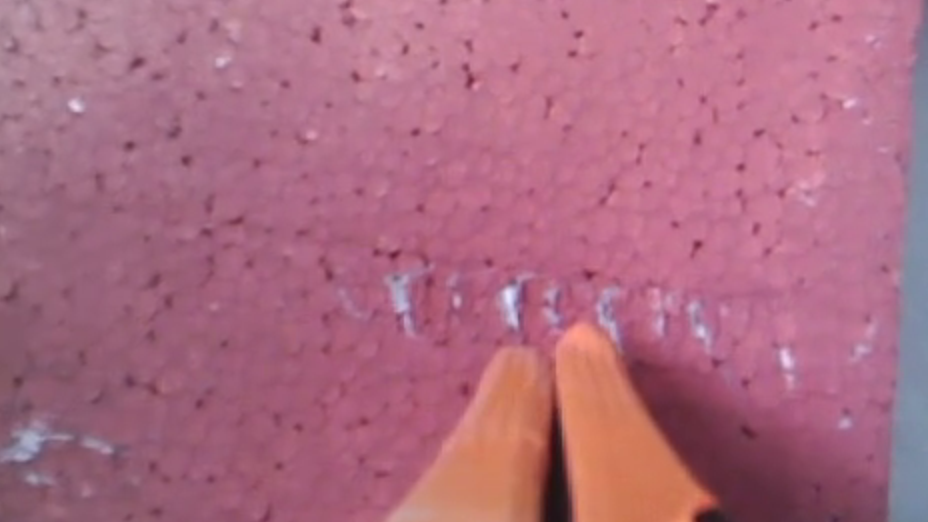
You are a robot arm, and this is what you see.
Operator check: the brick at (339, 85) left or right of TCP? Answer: Left.
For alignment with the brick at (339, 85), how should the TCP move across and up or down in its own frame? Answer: It's 2.9 cm to the left and 3.5 cm up in the gripper's frame.
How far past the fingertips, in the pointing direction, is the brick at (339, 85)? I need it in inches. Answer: 1 inch.
